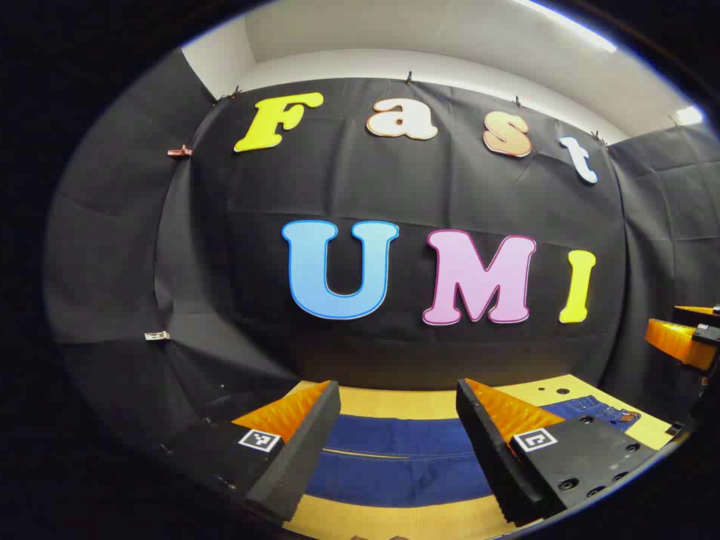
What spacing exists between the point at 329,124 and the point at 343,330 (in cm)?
83.2

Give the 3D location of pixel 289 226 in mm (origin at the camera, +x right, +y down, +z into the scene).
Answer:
(-226, -157, 731)

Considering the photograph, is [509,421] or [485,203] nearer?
[509,421]

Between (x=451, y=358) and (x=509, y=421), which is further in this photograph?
(x=451, y=358)

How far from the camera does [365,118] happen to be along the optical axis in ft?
2.40

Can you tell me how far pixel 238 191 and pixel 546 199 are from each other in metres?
1.11

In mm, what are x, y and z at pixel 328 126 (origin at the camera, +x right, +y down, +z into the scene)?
(-139, -601, 742)

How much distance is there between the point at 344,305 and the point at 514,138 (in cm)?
96.1

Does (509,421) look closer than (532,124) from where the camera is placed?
Yes

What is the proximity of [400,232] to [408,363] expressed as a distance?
487 millimetres

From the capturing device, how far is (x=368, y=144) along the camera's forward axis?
721mm

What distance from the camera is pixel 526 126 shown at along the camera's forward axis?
661 mm

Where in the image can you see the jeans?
[398, 465]

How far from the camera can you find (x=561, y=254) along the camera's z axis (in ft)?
2.05

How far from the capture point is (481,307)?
2.179 ft

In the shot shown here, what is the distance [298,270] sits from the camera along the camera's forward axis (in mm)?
729

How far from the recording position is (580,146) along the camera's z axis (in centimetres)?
60.5

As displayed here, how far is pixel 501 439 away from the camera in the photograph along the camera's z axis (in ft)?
0.19
